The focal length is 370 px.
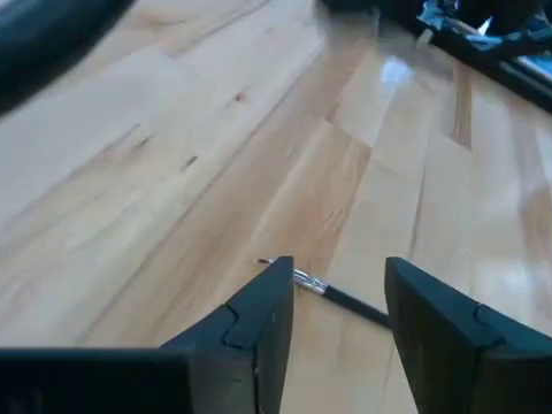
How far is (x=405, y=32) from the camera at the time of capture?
0.471 m

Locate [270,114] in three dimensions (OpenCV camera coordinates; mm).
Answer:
(-3, -65, 264)

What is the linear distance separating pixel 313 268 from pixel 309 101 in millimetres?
152

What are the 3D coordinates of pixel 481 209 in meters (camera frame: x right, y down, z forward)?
(0.160, 0.002, 0.277)

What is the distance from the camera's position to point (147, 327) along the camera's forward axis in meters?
0.151

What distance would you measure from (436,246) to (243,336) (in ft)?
0.670

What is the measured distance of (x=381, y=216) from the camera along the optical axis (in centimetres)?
23.5

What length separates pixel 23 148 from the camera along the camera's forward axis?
185 mm

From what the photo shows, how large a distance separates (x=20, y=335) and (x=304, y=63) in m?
0.280

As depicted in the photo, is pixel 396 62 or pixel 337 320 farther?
pixel 396 62

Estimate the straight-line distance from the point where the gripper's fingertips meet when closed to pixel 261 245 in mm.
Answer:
89

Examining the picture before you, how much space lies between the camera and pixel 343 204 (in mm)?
231

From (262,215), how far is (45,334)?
0.354 ft

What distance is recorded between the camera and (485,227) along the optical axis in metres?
0.265

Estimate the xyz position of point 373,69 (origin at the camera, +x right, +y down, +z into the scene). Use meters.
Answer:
(0.098, -0.138, 0.368)

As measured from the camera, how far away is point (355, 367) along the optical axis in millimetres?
166

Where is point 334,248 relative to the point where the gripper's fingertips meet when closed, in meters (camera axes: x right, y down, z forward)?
(0.013, 0.003, 0.098)

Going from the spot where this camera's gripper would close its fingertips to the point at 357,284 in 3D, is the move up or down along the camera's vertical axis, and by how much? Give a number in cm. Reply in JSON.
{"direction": "down", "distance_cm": 2.1}

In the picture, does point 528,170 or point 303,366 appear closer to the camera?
point 303,366

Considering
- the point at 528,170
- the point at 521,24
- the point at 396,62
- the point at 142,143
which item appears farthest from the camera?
the point at 521,24

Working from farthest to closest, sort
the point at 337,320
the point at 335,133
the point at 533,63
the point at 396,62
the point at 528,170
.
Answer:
the point at 533,63, the point at 396,62, the point at 528,170, the point at 335,133, the point at 337,320

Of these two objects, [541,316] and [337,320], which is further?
[541,316]

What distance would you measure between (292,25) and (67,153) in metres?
0.262

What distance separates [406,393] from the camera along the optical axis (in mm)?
166

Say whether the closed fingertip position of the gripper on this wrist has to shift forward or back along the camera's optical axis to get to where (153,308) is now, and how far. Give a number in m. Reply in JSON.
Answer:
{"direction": "forward", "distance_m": 0.049}

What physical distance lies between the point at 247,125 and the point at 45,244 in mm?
136

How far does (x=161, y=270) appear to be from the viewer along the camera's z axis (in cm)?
16.8
